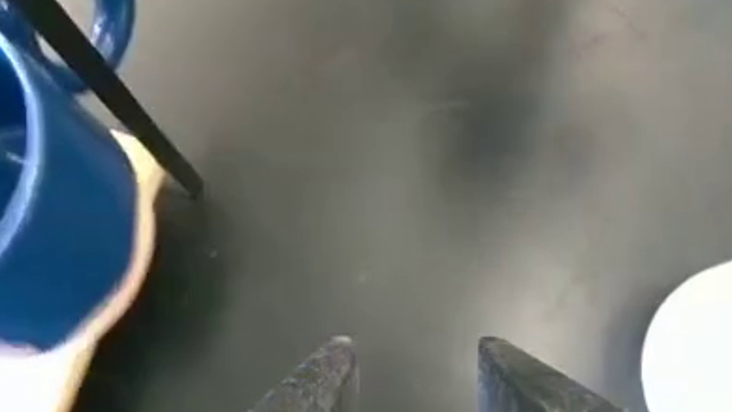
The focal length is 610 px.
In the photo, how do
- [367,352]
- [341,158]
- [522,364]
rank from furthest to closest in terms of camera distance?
[341,158]
[367,352]
[522,364]

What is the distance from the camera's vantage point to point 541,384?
83 mm

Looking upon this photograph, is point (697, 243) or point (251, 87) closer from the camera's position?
point (697, 243)

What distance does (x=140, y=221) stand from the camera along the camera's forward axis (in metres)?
0.232

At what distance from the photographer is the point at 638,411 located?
0.841 feet

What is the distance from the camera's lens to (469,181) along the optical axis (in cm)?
29.1

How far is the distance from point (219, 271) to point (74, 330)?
87 millimetres

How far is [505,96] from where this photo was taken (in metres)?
0.303

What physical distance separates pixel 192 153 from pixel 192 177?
0.027 metres

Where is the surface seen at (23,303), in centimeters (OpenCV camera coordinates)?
(-9.7, 2.8, 17.0)

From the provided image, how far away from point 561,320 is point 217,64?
20.9 cm

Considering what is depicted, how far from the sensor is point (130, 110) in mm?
216

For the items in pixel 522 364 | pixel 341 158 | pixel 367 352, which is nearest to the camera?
pixel 522 364

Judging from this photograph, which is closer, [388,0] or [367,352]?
[367,352]

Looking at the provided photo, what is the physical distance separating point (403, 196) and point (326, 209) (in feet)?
0.121

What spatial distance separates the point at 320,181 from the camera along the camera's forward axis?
294mm

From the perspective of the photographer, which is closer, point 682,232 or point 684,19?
point 682,232

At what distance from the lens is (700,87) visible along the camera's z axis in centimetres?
30.0

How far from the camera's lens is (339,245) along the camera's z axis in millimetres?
284

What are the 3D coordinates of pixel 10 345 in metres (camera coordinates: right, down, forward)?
(-0.108, 0.042, 0.181)

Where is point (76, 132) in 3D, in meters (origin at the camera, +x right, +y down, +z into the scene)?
(-0.089, -0.022, 0.187)

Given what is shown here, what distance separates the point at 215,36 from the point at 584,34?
0.186 meters

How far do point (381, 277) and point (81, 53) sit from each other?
0.153 meters
